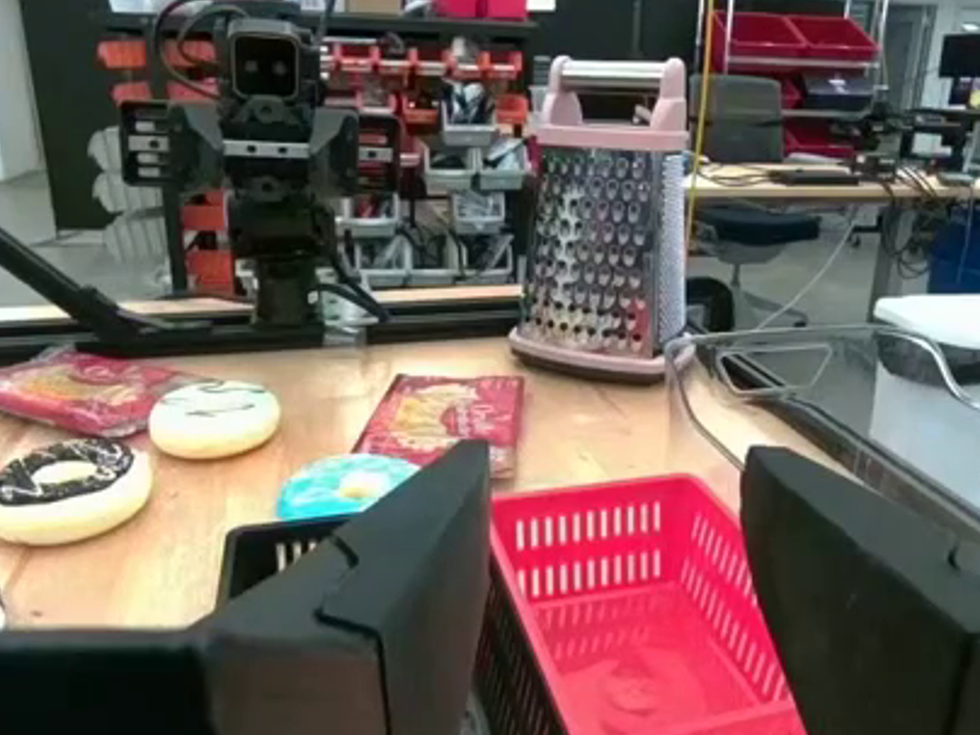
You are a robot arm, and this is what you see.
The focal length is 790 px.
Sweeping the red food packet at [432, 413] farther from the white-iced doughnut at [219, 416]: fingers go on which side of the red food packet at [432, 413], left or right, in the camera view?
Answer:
left
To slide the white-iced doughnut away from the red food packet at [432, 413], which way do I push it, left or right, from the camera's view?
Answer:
left
